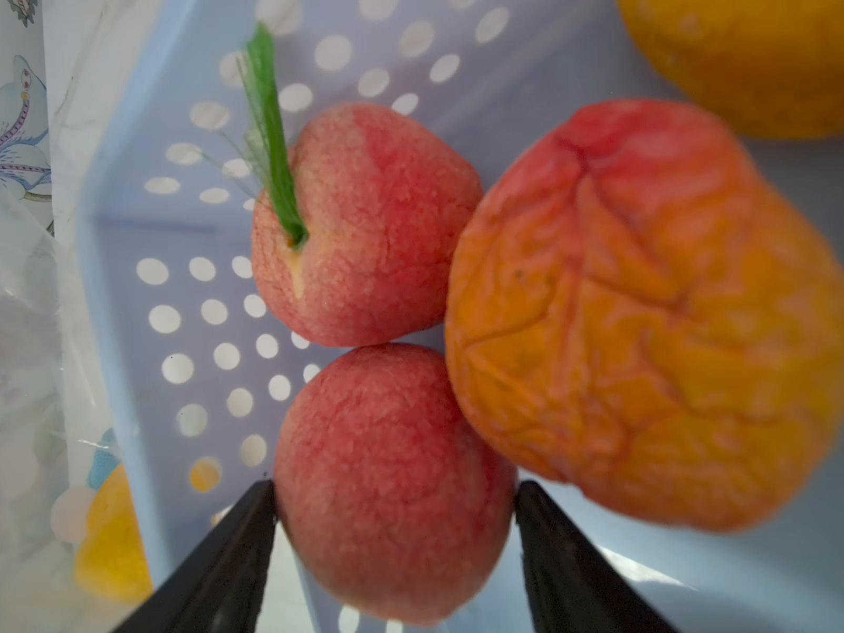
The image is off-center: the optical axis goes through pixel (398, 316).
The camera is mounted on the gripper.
Using camera axes x right, y down, z forward, what displacement in m would take the gripper's fingertips to the peach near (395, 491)? Answer: (0.000, -0.014, -0.022)
